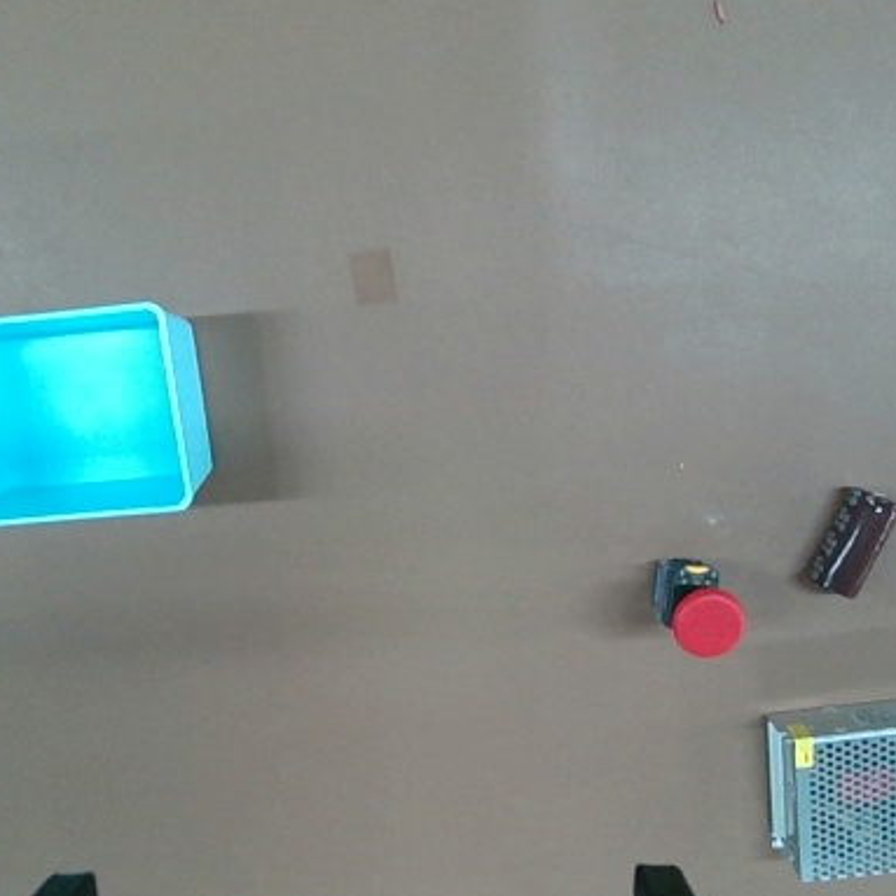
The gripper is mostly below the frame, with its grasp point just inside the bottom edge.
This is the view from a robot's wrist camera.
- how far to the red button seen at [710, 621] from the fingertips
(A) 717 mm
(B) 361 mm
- (B) 361 mm
